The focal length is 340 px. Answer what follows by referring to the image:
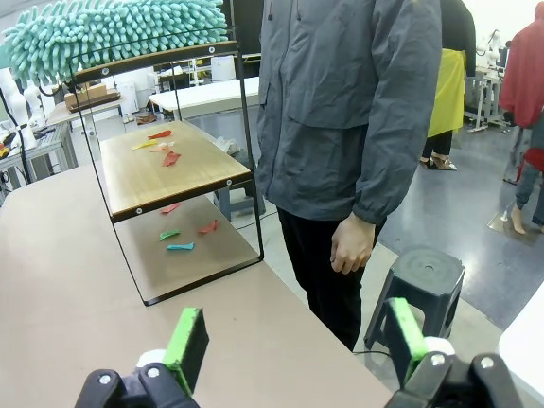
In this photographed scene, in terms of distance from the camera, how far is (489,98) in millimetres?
3656

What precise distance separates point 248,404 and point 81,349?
0.256m

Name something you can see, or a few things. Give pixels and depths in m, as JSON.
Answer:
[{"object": "person", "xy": [346, 100], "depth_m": 0.578}]

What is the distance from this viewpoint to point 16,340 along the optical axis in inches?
15.98

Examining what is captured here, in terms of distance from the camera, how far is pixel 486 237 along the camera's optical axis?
182.2 centimetres

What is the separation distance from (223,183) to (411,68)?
339 mm

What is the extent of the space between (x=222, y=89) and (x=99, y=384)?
2197mm

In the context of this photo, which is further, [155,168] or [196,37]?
[155,168]

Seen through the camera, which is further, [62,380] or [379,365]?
[379,365]

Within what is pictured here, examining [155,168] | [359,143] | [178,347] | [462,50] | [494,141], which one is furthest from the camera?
[494,141]

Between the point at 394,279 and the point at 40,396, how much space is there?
3.609ft

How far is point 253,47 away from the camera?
273.95 inches

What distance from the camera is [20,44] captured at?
11.68 inches

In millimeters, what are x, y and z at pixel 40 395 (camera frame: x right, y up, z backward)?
(-314, -252, -327)

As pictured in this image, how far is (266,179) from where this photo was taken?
796 millimetres

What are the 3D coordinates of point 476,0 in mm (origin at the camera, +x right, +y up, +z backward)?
(3138, 3202, -3931)

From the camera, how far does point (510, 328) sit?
0.367m

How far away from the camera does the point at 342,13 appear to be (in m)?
0.504
